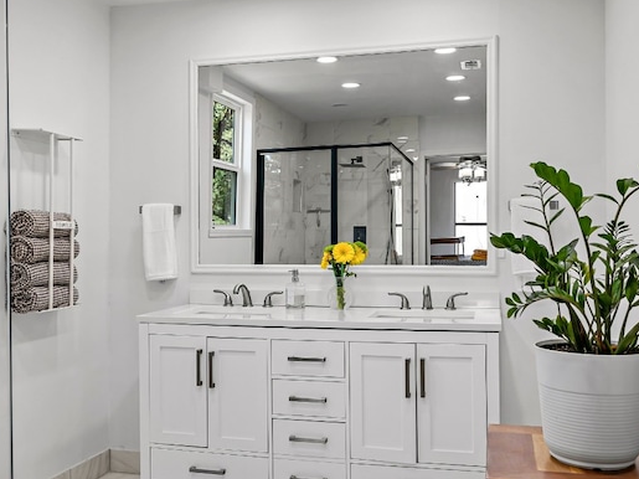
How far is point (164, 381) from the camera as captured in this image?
2801mm

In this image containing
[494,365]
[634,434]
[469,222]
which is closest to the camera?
[634,434]

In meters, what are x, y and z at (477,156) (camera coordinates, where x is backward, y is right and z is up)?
(-2.99, 0.73, 0.38)

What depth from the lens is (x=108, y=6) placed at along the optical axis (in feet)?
11.3

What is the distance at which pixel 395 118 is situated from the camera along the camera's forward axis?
309 cm

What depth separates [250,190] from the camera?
328cm

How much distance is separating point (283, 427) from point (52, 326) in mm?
1207

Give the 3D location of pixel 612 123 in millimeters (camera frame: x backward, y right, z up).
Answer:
(-2690, 1219, 483)

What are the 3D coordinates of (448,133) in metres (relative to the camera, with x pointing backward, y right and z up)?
(-3.02, 0.60, 0.49)

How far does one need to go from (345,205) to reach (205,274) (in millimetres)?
816

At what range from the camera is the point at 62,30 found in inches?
123

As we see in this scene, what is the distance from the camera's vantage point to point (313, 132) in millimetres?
3173

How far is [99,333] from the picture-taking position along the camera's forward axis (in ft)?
11.1

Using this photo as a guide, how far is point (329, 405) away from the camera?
260 cm

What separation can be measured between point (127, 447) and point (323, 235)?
1535 mm

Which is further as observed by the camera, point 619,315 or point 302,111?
point 302,111

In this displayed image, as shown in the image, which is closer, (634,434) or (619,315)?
(634,434)

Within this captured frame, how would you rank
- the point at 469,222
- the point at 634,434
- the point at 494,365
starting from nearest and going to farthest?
1. the point at 634,434
2. the point at 494,365
3. the point at 469,222

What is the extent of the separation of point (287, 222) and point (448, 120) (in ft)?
3.00

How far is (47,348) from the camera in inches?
118

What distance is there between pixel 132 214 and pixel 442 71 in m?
1.73

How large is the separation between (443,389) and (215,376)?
95cm
